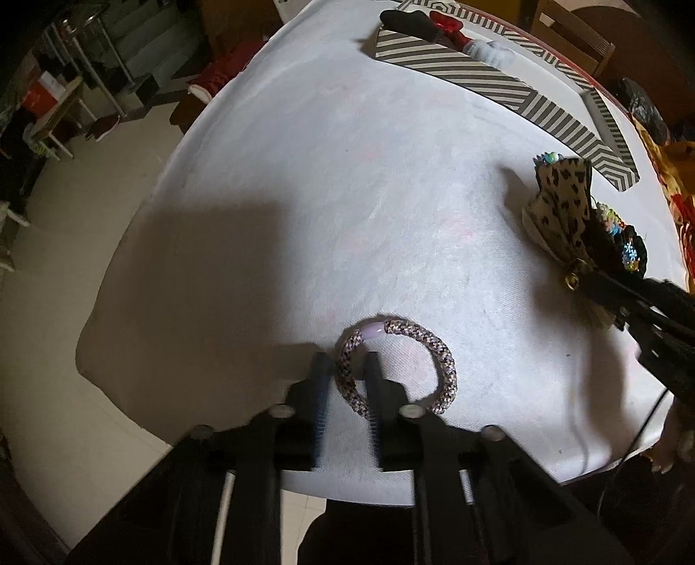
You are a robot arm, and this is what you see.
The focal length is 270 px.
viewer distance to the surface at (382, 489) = 0.11 m
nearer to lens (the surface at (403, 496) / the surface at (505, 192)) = The surface at (403, 496)
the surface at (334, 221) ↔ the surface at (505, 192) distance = 0.12 m
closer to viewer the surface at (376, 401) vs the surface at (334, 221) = The surface at (376, 401)
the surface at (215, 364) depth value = 0.13 m
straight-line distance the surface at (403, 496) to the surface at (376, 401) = 0.08 m
